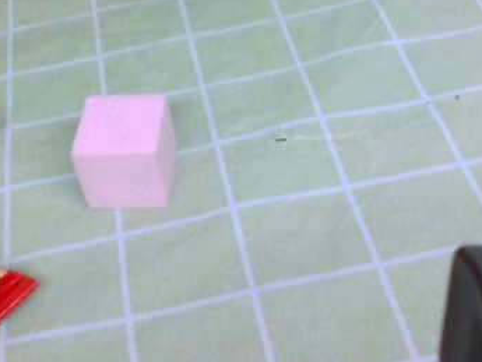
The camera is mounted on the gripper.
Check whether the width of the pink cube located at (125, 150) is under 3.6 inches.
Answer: yes
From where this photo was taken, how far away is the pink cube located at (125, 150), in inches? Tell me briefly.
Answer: 13.9 inches, roughly.
